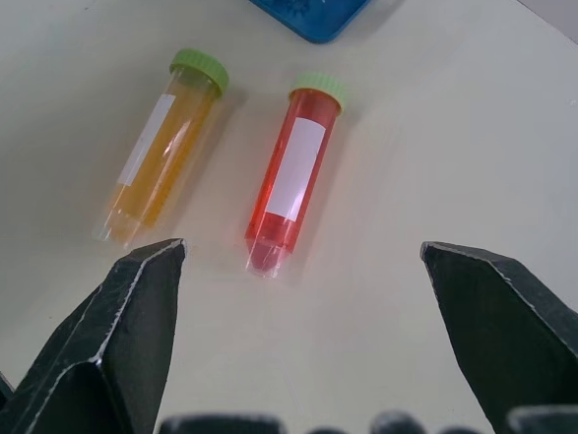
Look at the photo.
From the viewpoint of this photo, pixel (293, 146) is 216 mm away.
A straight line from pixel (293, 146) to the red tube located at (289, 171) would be 15 mm long.
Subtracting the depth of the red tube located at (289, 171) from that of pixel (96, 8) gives 46 mm.
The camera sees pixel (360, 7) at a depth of 258 mm.
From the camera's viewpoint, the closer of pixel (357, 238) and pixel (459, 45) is pixel (357, 238).
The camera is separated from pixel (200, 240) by 227 mm.
